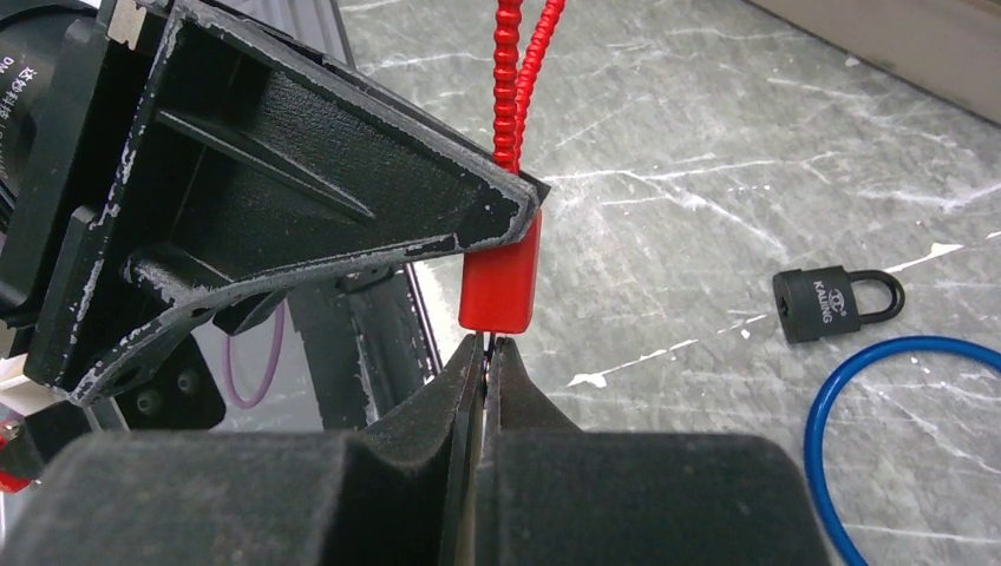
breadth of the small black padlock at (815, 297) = 5.1 cm.
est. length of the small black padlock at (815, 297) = 9.2 cm.
